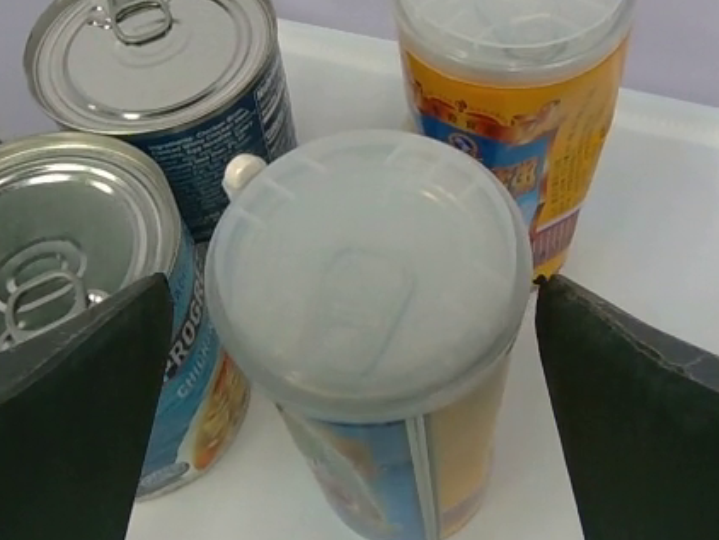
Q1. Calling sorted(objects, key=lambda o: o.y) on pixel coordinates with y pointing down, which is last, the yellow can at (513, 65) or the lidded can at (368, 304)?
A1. the lidded can

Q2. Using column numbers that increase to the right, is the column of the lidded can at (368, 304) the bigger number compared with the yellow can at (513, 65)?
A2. no

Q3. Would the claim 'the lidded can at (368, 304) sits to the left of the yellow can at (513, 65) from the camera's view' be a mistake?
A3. no

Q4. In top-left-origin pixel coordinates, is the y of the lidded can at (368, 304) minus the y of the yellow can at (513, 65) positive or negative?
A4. positive

